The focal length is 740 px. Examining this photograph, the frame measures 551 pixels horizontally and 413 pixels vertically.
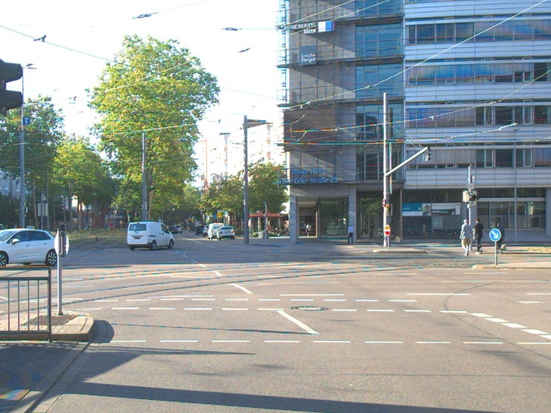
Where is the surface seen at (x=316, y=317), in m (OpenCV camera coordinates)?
(0.70, 1.83, 12.77)

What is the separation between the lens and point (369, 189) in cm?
6735

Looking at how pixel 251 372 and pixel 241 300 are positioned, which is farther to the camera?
pixel 241 300

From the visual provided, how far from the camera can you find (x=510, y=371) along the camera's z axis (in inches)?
326

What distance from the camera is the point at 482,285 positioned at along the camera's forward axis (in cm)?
1954

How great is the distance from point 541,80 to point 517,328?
53.7 meters

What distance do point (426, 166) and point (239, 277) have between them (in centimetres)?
4400

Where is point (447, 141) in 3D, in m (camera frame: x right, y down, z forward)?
(13.89, -5.03, 61.33)

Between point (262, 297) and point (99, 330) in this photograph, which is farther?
point (262, 297)

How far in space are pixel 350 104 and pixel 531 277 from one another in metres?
42.5

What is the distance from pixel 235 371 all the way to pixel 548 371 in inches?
137

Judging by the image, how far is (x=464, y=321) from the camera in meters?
12.7

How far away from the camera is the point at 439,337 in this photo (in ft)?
35.4

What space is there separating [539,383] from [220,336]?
4404mm

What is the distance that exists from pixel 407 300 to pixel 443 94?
1888 inches

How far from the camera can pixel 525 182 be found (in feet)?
200

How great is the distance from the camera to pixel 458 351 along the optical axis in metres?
9.50

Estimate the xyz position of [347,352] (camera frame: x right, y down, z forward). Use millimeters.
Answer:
(893, 1726, 9192)

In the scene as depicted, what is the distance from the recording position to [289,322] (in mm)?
12112

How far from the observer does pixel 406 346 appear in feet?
32.3

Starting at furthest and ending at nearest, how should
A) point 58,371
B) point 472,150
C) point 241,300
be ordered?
point 472,150
point 241,300
point 58,371

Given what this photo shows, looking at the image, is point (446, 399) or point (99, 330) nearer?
point (446, 399)

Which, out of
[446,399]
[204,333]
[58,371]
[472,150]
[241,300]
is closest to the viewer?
[446,399]
